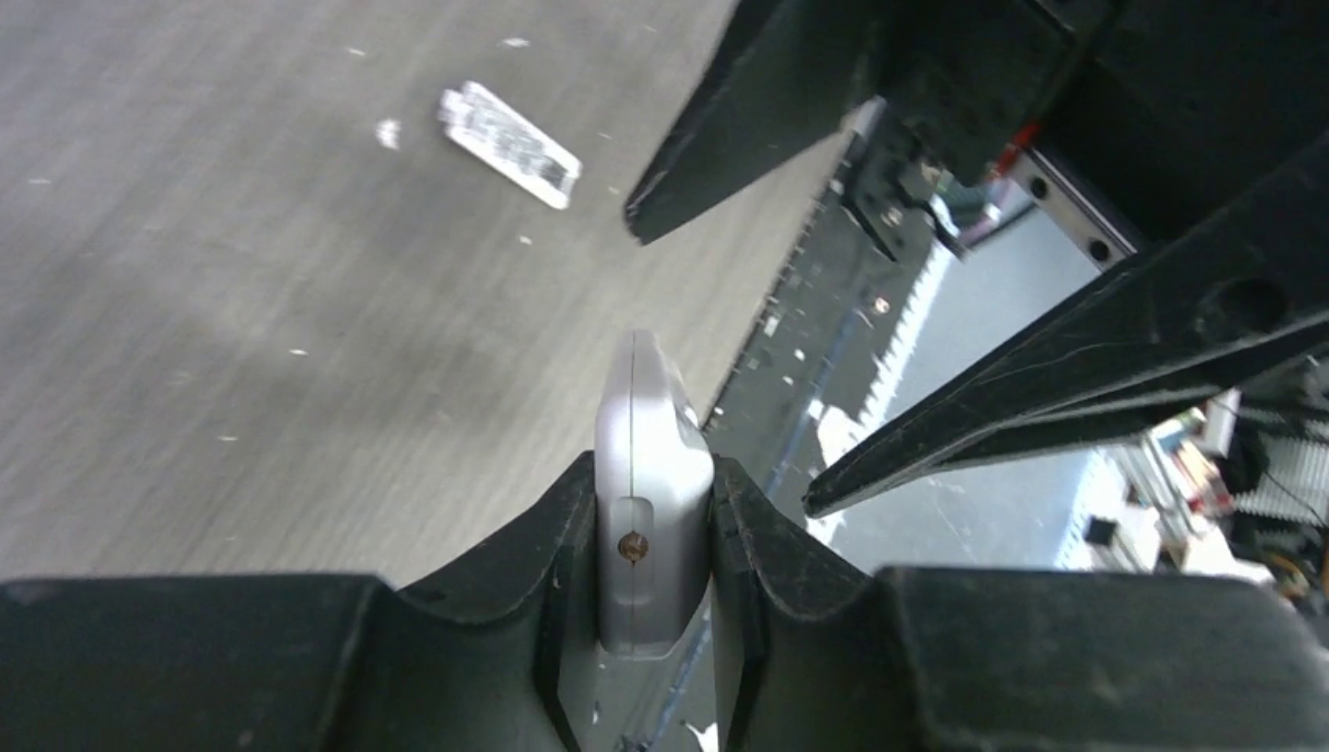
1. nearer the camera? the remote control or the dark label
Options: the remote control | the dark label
the remote control
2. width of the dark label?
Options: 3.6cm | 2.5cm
2.5cm
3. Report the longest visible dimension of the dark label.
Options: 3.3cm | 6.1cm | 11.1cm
6.1cm
